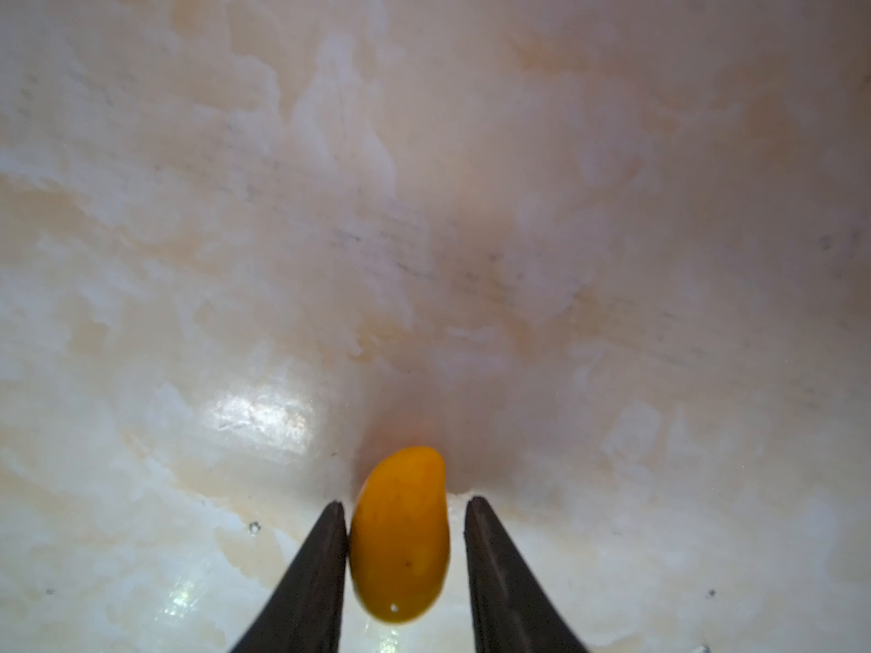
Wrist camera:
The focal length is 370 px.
How wide is the yellow-orange tomato where the fingers would close on it in mm? Roughly is fine. Answer in JSON.
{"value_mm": 23}
Depth reading at the yellow-orange tomato in mm? Roughly is fine. Answer in JSON.
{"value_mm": 83}
